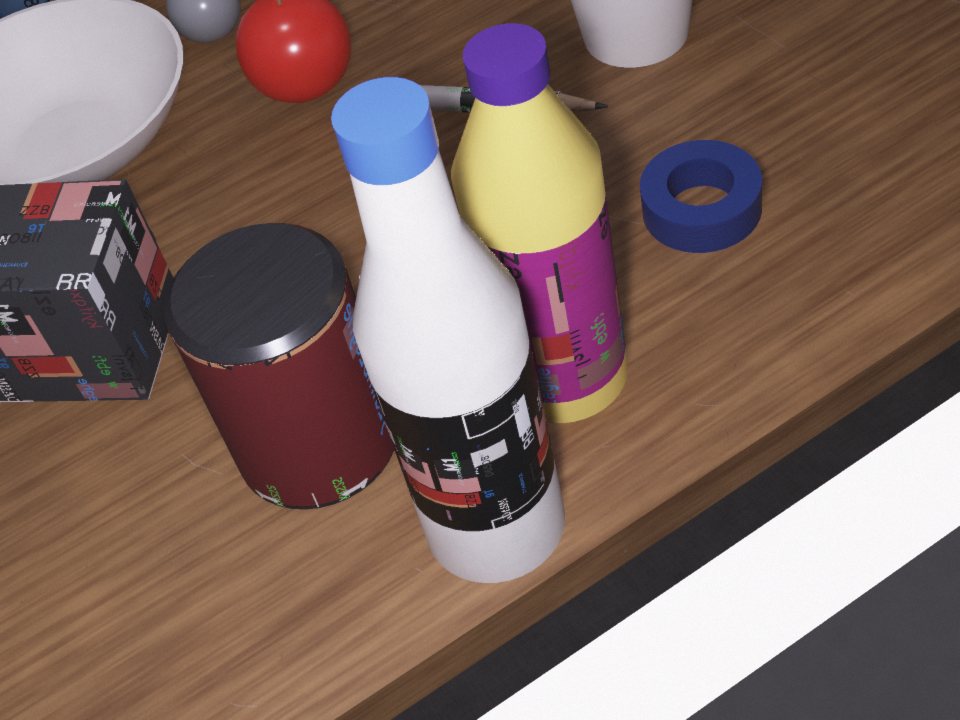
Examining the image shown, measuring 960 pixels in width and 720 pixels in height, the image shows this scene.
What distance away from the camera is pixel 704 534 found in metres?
1.608

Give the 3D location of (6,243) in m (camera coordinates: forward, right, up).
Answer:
(0.652, -0.213, 0.052)

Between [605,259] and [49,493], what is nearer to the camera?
[605,259]

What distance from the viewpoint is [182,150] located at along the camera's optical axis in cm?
80.0

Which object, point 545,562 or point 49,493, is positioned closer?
point 545,562

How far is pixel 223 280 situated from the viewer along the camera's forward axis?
57.5cm

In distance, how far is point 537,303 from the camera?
1.902 feet

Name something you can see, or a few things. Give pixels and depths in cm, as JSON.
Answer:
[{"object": "bottle", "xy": [543, 218], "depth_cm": 54.3}]

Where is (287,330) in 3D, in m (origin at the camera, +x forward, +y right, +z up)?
(0.553, -0.073, 0.011)

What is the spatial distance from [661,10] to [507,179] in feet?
0.843

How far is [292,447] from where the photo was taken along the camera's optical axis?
1.949 ft

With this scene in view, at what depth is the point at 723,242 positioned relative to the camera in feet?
2.255

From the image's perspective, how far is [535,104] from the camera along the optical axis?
1.722ft

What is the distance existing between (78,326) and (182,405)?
64mm

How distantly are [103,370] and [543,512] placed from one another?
229 millimetres

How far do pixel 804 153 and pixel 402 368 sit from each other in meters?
0.316

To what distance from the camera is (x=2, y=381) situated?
0.688 metres
